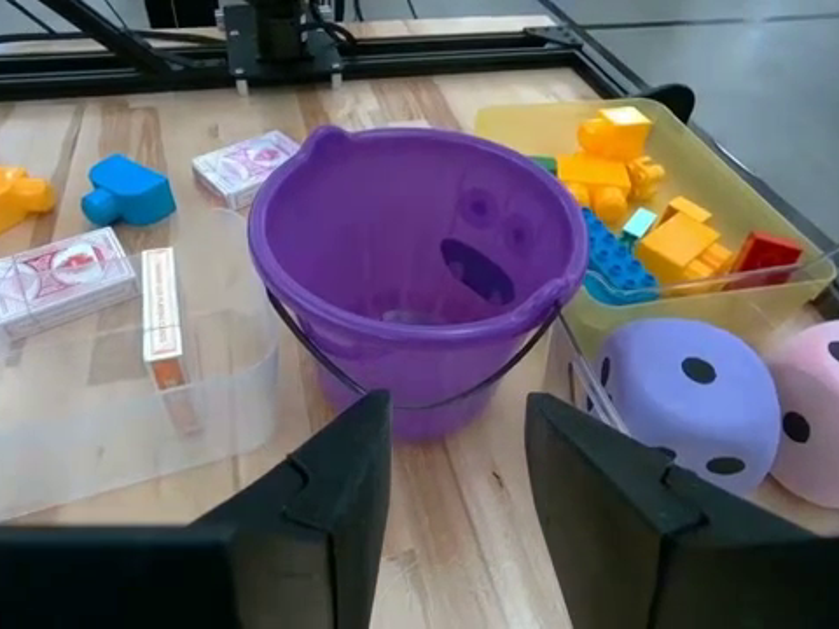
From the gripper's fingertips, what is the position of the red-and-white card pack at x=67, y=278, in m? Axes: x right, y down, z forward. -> (-0.250, -0.046, 0.288)
